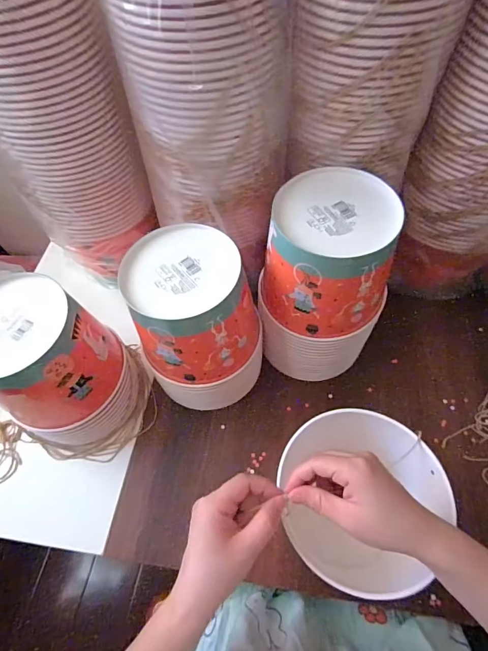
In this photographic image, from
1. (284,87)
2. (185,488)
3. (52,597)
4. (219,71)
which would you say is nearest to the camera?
(219,71)

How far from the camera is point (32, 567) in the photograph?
1.889ft

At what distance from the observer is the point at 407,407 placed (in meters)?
0.530

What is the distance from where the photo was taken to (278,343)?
0.500 meters

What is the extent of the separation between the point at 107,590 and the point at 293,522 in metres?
0.418

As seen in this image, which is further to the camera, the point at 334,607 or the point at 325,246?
the point at 334,607

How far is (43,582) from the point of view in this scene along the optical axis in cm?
58.1

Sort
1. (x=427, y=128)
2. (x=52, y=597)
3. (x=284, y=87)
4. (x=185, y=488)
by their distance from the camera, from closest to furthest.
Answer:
(x=284, y=87) → (x=427, y=128) → (x=185, y=488) → (x=52, y=597)

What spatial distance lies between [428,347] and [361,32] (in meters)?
0.433

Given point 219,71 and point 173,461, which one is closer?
point 219,71

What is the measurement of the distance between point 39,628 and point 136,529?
284 mm

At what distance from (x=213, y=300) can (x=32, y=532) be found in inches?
15.27

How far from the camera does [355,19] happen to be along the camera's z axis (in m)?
0.299

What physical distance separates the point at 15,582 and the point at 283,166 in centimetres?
71.3

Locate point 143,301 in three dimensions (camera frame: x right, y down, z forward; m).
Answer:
(-0.103, -0.024, 0.376)

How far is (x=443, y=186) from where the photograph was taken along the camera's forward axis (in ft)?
1.419

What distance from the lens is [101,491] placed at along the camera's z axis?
0.485 meters

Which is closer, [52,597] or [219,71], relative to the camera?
[219,71]

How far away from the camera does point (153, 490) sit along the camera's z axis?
0.484 meters

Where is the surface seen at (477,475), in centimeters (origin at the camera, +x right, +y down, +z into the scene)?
(30.5, 19.7, 47.7)

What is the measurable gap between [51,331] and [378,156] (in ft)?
1.308

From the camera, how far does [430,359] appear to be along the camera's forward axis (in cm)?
56.4

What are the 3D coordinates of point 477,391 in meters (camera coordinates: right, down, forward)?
(0.341, 0.097, 0.533)
